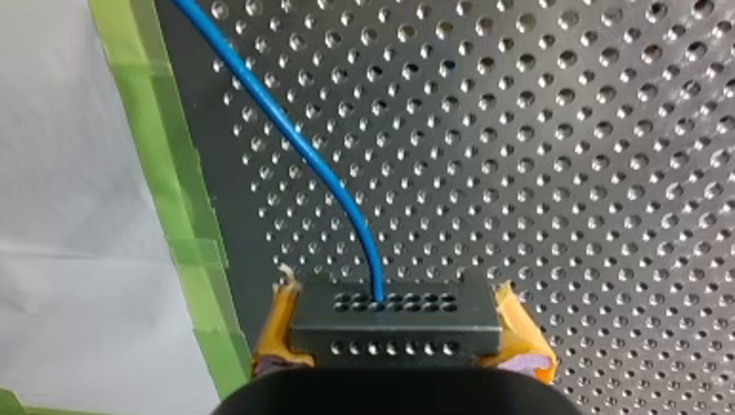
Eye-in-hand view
what is distance of pixel [699, 375] to the camera
I need it in centimetres.

38.6

what is distance of pixel [560, 347] to the camera
I need it in centimetres.

39.8

what is distance of pixel [486, 334] to the camera
I need it in centimetres.

10.6

what is distance of pixel [246, 244] to the camera
I need it in centimetres.

40.4

what is distance of pixel [252, 16] to the camera
I need it in centimetres.

31.4

what is distance of pixel [339, 96] to the camera
I need it in centimetres.

32.8

